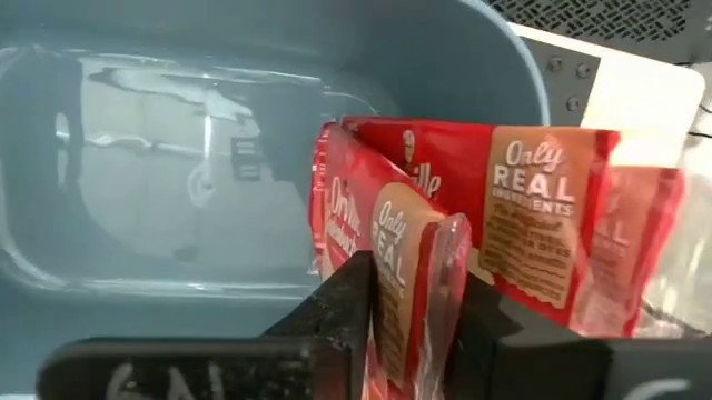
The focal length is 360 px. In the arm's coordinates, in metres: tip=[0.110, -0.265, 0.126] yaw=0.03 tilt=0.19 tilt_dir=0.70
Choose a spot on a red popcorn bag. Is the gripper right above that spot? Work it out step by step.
Red popcorn bag: at (406, 277)
Spot straight below the gripper: (392, 263)
Offset right in the image ≈ -0.004 m
Offset up in the image ≈ 0.009 m, ignoring height (the point only appears below the landing spot because of the viewpoint)
Image right, in the arm's axes = (cos(yaw), sin(yaw)) = (cos(0.03), sin(0.03)) = (1.000, 0.030)
Image up, in the arm's axes = (-sin(yaw), cos(yaw)) = (-0.030, 1.000)
Move = offset right × image right + offset up × image up = -0.004 × (1.000, 0.030) + 0.009 × (-0.030, 1.000) = (-0.004, 0.009) m
Goal = tip + move = (0.110, -0.265) + (-0.004, 0.009) = (0.106, -0.256) m
Distance to move = √((-0.004)² + 0.009²) = 0.010 m
Lined up (within 0.02 m)? 0.010 < 0.02, so yes
